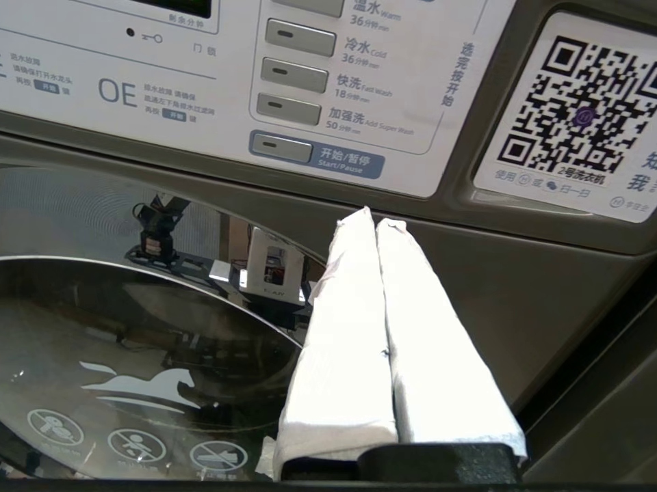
estimated depth of the spot at pixel (102, 165): 22.4 cm
the spot at pixel (211, 438) camera range: 41.8 cm
lens-to-spot at pixel (523, 281) distance: 26.6 cm
